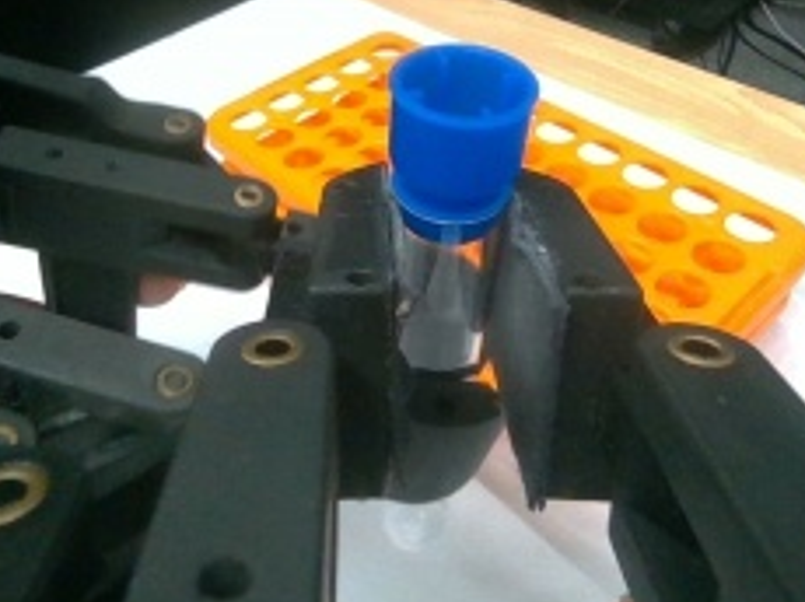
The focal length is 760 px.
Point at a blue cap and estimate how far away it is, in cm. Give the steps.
Pixel: (463, 85)
Endpoints: (463, 47), (463, 239)
Size in pixels = 239 - 47 = 192 px
True size ~ 2.1 cm
Distance from the camera = focal length * true size / size in pixels = 760 * 2.1 / 192 = 8.3 cm
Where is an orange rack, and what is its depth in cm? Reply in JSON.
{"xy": [715, 253], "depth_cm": 27.3}
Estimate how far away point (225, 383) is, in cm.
6.4
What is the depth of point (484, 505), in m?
0.254
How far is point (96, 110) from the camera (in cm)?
14.4
